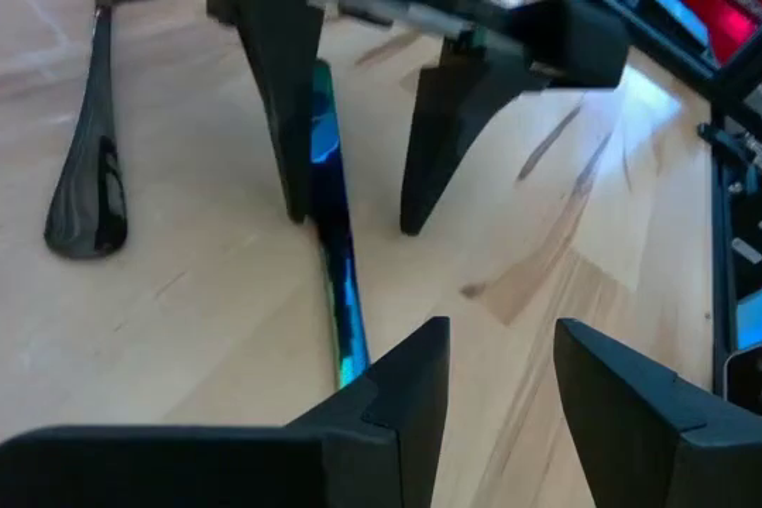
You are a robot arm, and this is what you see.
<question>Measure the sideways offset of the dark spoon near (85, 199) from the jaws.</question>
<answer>Laterally, the dark spoon near (85, 199) lies away from the gripper tips by 0.125 meters left.</answer>
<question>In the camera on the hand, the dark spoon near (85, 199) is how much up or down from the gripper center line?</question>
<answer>Viewed through the wrist-mounted camera, the dark spoon near (85, 199) is displaced vertically from the gripper's boresight by 0.024 meters up.</answer>
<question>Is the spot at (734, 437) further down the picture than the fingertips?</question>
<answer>Yes.</answer>
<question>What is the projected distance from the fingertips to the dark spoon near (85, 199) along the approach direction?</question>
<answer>The fingertips would draw even with the dark spoon near (85, 199) after a forward move of 0.044 meters.</answer>
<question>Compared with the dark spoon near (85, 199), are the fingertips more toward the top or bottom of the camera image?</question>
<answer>The fingertips are nearer the bottom of the camera image than the dark spoon near (85, 199).</answer>
